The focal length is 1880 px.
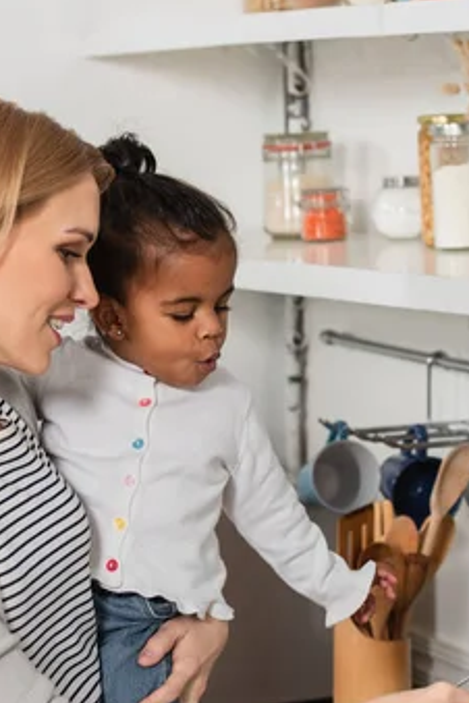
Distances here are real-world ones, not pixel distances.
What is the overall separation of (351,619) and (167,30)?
75cm

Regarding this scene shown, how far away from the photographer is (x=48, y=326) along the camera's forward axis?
57.4 inches

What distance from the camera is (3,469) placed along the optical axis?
1.50m

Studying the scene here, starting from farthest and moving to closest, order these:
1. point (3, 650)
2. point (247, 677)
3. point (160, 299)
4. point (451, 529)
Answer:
point (247, 677)
point (451, 529)
point (160, 299)
point (3, 650)

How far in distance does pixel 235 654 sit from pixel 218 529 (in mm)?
189

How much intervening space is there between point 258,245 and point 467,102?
0.36 m

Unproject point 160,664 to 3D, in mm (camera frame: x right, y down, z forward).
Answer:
(-64, 273, 1633)

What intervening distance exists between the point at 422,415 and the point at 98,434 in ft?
2.59

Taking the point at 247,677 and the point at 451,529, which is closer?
the point at 451,529

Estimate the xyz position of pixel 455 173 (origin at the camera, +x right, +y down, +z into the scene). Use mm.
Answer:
(248, -200, 2112)

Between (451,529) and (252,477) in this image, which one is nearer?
(252,477)

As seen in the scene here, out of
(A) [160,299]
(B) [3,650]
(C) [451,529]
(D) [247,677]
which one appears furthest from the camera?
(D) [247,677]

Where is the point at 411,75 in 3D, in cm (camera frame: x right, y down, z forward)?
(22, -34, 235)

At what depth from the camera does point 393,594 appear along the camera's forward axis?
206cm

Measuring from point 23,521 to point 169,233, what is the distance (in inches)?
11.7

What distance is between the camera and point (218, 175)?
8.38 ft

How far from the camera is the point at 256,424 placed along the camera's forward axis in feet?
5.71

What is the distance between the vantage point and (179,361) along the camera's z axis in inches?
65.5

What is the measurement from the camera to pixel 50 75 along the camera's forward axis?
2417 mm

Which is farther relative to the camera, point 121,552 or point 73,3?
point 73,3

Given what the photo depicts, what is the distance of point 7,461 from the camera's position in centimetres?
151

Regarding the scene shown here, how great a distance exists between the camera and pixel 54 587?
59.8 inches

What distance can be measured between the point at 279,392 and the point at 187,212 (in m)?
1.02
